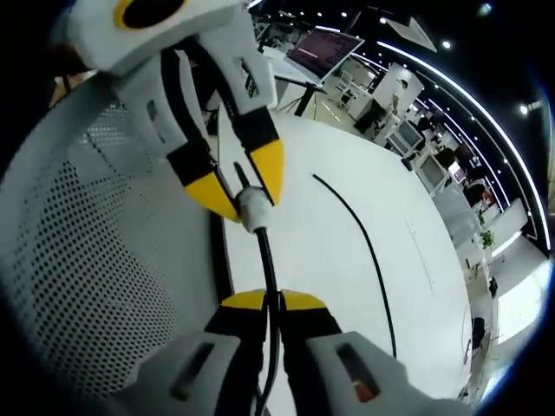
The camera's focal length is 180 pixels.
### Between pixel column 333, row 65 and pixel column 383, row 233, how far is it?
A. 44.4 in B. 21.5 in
B.

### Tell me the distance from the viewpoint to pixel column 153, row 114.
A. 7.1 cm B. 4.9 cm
A.

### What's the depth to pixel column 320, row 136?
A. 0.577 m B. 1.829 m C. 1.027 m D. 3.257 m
A.

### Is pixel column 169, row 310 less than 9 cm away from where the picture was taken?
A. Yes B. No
B.

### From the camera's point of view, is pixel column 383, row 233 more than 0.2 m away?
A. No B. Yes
B.

